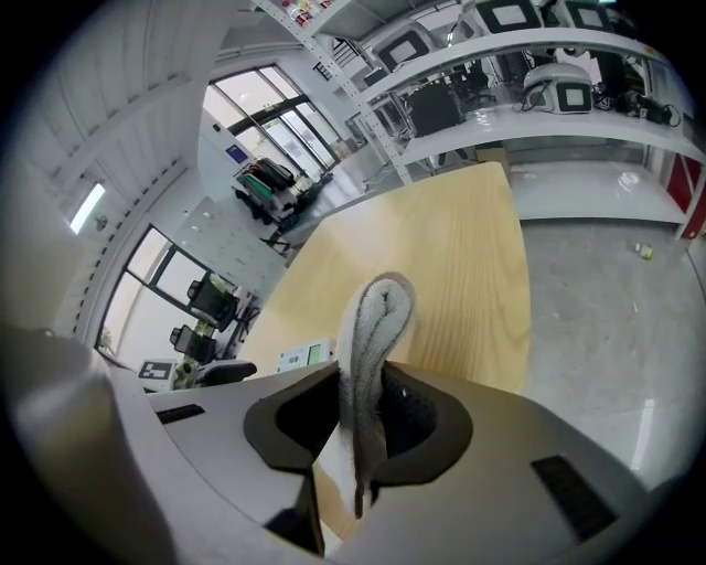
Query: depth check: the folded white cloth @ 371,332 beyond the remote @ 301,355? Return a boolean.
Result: false
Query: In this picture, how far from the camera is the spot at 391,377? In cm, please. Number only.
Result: 8.1
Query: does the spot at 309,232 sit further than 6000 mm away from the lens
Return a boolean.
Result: false
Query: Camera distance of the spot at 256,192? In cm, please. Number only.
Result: 257.1
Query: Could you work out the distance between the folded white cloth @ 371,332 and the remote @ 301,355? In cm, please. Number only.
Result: 17.9
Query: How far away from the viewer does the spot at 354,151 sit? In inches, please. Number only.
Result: 181.4
